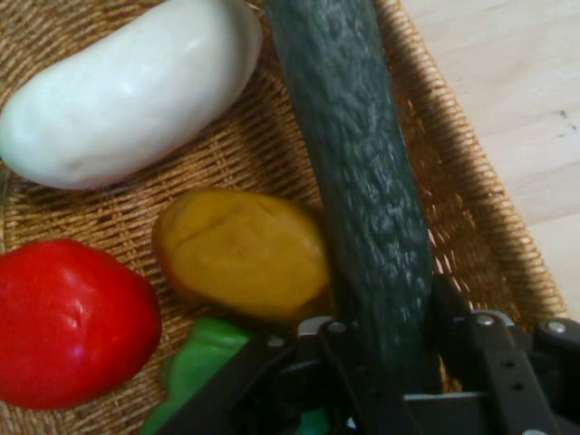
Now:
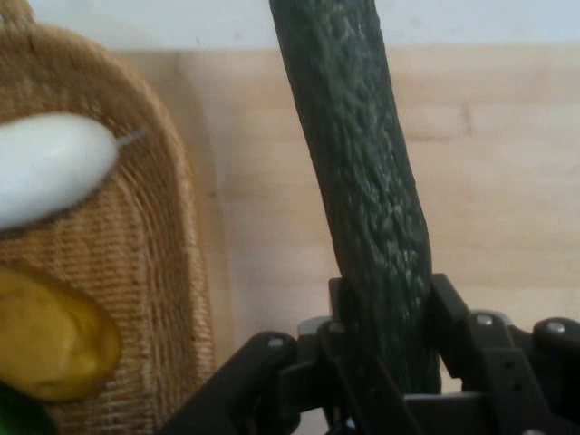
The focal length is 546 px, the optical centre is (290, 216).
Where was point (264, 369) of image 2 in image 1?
on the gripper
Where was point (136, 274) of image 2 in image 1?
hidden
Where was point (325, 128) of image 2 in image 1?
moved
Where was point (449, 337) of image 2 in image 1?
on the gripper
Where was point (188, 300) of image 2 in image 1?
[456, 155]
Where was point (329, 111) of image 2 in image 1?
moved
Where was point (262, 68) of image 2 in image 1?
out of view
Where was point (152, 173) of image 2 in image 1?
hidden
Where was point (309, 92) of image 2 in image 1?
moved
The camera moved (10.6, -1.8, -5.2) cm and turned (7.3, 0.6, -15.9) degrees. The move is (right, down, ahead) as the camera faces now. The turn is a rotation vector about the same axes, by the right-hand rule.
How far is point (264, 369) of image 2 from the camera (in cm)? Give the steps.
In image 1: it moves with the camera, so can't triangulate
Depth ≈ 12.2 cm
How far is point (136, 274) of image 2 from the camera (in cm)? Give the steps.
In image 1: hidden, so can't triangulate
Depth ≈ 32.6 cm
